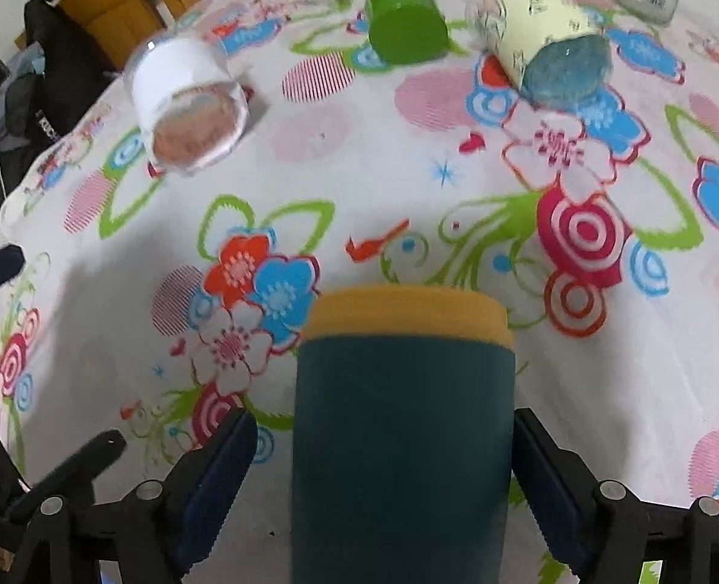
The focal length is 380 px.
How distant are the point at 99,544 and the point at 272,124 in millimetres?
223

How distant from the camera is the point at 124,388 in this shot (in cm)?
16.1

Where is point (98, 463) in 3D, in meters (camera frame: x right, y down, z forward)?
(-0.090, 0.056, 0.094)

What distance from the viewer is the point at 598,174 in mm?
158

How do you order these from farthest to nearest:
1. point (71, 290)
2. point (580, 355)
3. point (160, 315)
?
1. point (71, 290)
2. point (160, 315)
3. point (580, 355)

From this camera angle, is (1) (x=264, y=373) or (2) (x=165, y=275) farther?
(2) (x=165, y=275)

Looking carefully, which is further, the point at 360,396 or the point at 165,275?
the point at 165,275

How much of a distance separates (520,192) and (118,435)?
196 millimetres

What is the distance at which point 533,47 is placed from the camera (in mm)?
142

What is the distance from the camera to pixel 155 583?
0.044m

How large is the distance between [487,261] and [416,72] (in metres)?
0.142

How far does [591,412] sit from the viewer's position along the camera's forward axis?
11.9 centimetres

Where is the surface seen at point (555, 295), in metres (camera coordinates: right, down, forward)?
(0.081, 0.000, 0.139)

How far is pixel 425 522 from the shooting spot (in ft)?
0.244

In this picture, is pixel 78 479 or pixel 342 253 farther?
pixel 342 253

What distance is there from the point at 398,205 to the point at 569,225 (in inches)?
3.16

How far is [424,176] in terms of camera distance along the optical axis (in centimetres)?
17.3

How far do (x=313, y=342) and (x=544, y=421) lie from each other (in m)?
0.091

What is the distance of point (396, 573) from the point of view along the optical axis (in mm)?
70

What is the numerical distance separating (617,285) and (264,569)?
192mm

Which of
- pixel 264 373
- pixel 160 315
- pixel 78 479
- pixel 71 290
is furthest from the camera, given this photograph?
pixel 71 290

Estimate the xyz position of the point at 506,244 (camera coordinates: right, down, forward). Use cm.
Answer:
(6.3, -2.1, 15.2)

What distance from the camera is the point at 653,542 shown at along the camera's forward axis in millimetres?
48
